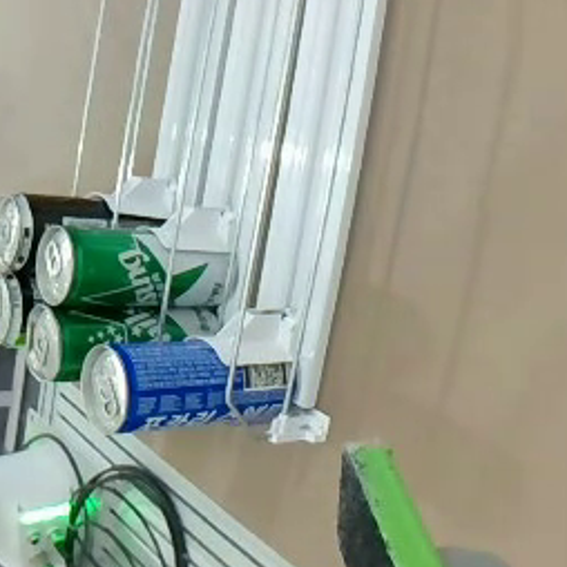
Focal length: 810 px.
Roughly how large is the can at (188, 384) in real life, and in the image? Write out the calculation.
True span ≈ 13.0 cm
Endpoints: (83, 388), (289, 382)
Span in pixels = √((289 - 83)² + (388 - 382)²) = 206 px
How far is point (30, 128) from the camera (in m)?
0.888
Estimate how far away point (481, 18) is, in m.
0.418
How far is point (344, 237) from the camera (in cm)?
49.9
